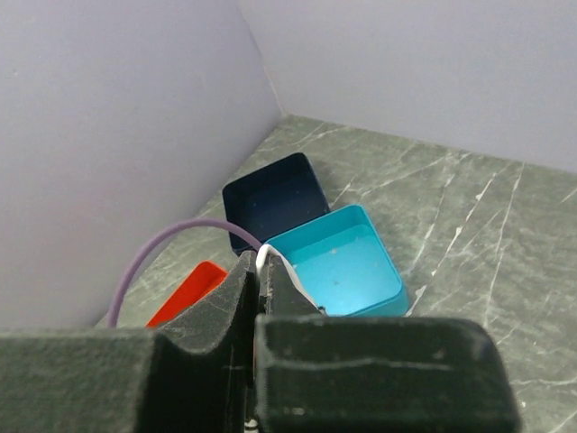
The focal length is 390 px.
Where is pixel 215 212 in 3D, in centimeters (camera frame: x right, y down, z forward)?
(-16.1, -0.9, 85.0)

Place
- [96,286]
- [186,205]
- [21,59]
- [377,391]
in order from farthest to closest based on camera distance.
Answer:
1. [186,205]
2. [96,286]
3. [21,59]
4. [377,391]

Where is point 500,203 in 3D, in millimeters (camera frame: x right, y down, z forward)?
(331, -20, 616)

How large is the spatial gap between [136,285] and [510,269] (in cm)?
66.9

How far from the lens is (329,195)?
75.4cm

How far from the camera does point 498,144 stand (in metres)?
0.656

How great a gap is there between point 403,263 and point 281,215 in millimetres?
257

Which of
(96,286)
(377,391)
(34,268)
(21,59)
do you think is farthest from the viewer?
(96,286)

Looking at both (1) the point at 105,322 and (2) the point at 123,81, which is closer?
(2) the point at 123,81

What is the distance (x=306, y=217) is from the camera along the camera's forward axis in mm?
737

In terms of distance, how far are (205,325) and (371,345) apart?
55 mm

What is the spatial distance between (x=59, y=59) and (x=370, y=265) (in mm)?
591

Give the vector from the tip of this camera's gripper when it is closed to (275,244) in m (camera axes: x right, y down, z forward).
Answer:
(-0.013, 0.031, 0.523)

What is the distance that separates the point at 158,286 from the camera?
767mm

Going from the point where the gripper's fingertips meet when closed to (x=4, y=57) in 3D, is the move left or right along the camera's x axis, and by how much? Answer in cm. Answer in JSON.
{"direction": "left", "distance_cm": 40.3}

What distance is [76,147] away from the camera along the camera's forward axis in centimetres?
66.0

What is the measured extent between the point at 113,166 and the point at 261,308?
0.707 meters

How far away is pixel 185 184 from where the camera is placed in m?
0.845

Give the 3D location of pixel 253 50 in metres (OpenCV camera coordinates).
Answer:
(-0.079, -0.374, 0.873)

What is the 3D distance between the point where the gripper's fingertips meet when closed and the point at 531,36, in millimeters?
536

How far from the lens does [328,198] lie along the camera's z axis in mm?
751

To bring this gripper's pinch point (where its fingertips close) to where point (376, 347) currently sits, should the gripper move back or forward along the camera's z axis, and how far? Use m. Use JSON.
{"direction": "back", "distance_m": 0.116}

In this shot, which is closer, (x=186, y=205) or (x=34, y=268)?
(x=34, y=268)

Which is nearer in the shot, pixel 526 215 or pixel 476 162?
pixel 526 215

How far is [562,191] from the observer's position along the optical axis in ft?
1.938

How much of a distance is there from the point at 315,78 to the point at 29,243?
62.6cm

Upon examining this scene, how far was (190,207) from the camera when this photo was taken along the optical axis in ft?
2.865
